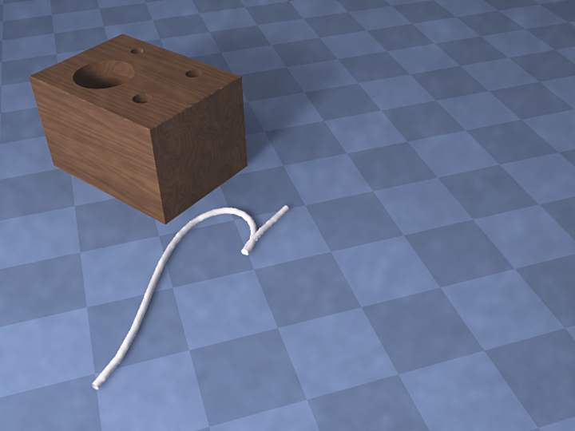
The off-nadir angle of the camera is 51°.
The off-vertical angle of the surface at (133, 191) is 0°.
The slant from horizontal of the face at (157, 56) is 0°.
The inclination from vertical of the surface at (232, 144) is 0°.
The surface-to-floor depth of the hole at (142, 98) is 0.6cm.
